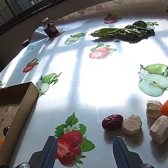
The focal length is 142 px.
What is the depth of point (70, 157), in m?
0.200
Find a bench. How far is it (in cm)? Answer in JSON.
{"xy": [86, 86], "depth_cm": 28.8}
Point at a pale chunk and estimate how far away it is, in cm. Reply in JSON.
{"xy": [131, 124], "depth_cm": 18.2}
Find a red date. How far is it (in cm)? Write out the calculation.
Location: (111, 122)
Opposite edges: (102, 125), (123, 119)
Size in pixels = √((123 - 102)² + (125 - 119)²) = 22 px
Real size ≈ 3.2 cm
Distance = focal length × real size / size in pixels = 142 × 3.2 / 22 = 20.7 cm
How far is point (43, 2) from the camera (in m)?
1.182
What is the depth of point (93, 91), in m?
0.270
